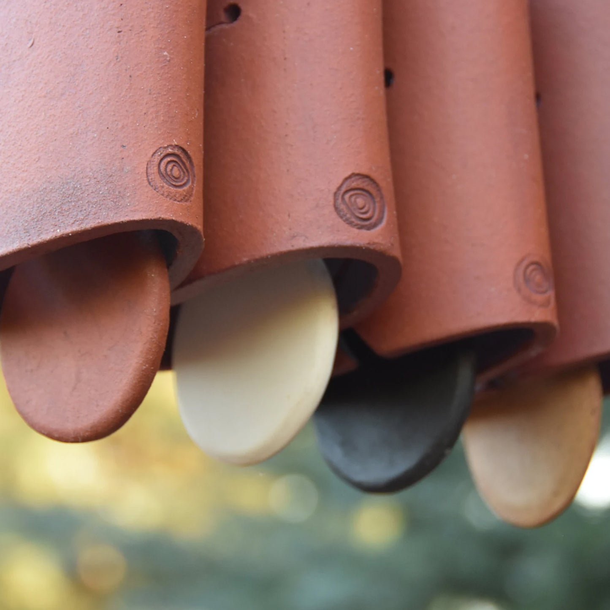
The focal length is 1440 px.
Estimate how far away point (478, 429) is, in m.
0.455
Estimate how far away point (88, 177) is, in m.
0.305
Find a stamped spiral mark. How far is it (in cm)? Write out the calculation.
Pixel: (171, 173)
Edges: (161, 146), (183, 201)
Span in the image = √((183 - 161)² + (201 - 146)²) = 59 px
True span ≈ 1.3 cm
Depth = focal length × true span / span in the image = 1440 × 1.3 / 59 = 31.7 cm
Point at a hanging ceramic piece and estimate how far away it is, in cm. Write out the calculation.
Pixel: (256, 359)
Edges: (208, 452), (305, 260)
Span in the image = √((305 - 208)² + (452 - 260)²) = 215 px
True span ≈ 5.5 cm
Depth = focal length × true span / span in the image = 1440 × 5.5 / 215 = 36.8 cm
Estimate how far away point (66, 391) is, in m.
0.327
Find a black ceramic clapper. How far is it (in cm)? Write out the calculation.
Pixel: (394, 414)
Edges: (328, 464), (473, 353)
Span in the image = √((473 - 328)² + (464 - 353)²) = 183 px
True span ≈ 5.1 cm
Depth = focal length × true span / span in the image = 1440 × 5.1 / 183 = 40.1 cm
